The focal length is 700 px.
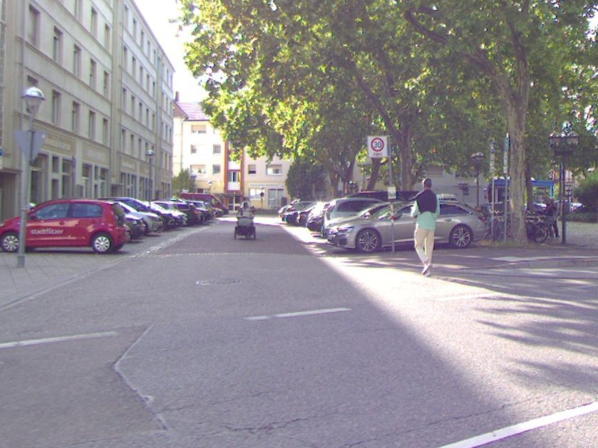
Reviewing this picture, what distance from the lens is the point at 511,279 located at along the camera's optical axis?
11949 mm

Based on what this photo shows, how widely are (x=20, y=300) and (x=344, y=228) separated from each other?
11.4 m

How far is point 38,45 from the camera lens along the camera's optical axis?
33.3 meters

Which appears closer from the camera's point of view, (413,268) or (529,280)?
(529,280)

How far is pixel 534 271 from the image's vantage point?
13491 millimetres

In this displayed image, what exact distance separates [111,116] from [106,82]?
331cm

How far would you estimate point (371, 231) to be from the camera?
2007cm

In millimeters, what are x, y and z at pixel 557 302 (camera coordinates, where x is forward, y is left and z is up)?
(9000, -3387, -994)

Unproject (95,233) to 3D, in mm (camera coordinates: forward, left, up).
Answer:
(20210, 5590, -218)

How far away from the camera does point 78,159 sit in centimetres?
4115

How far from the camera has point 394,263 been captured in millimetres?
14480

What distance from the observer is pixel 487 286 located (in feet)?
36.1

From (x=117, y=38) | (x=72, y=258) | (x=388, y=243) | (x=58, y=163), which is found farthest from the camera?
(x=117, y=38)

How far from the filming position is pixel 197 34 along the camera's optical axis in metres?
34.4

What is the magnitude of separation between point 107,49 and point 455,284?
139 ft

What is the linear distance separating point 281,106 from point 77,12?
1256 cm

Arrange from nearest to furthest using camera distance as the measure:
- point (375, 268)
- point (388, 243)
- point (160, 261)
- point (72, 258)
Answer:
point (375, 268), point (160, 261), point (72, 258), point (388, 243)

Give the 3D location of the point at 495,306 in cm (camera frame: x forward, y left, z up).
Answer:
(879, -250, -101)

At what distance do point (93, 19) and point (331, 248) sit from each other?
3066cm

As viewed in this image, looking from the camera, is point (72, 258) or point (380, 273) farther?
point (72, 258)

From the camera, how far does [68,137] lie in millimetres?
38996

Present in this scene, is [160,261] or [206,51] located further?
[206,51]

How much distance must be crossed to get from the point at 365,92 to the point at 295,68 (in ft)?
16.1
